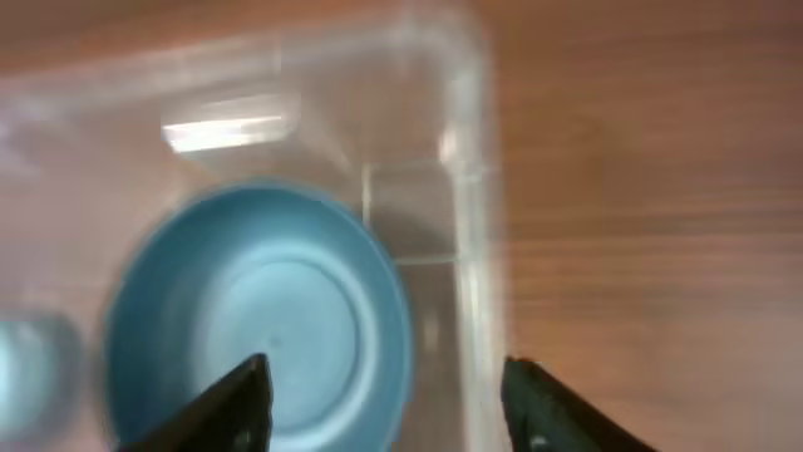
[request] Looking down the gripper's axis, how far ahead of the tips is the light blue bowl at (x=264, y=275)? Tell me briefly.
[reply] 19 centimeters or so.
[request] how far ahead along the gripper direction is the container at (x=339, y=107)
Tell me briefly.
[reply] Looks like 27 centimeters.
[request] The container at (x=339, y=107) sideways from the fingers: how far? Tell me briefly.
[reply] Roughly 5 centimeters to the left.
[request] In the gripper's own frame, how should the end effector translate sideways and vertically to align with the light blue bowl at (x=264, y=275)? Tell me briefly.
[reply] It's 10 centimeters to the left and 9 centimeters down.
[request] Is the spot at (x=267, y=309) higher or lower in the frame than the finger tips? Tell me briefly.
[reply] In the frame, the spot at (x=267, y=309) appears higher than the finger tips.
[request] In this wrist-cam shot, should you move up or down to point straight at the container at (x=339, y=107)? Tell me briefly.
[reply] Up, as the camera sees it.
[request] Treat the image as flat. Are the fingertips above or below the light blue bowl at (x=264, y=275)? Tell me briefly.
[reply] In the image, the fingertips are below the light blue bowl at (x=264, y=275).
